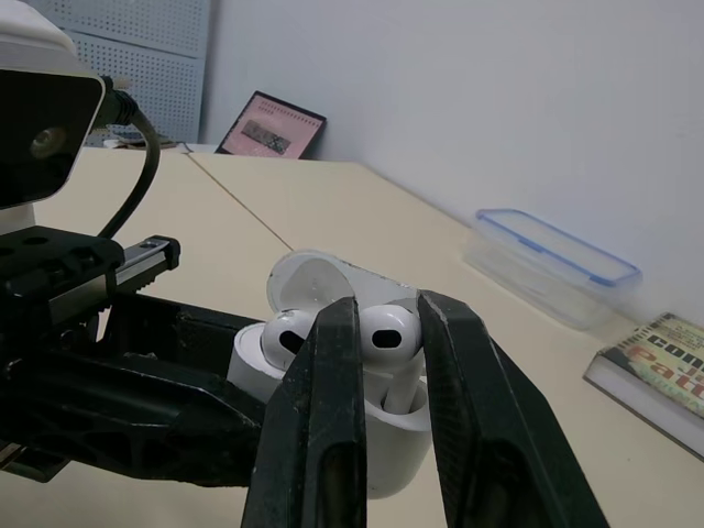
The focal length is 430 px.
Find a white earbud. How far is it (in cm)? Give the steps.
Location: (392, 336)
Endpoints: (391, 305), (391, 413)
Apparent size = 413 − 305 = 108 px
Actual size ≈ 2.5 cm
Depth = focal length × actual size / apparent size = 430 × 2.5 / 108 = 10.0 cm
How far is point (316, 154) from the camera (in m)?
0.98
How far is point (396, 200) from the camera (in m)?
0.78
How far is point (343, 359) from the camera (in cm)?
7.2
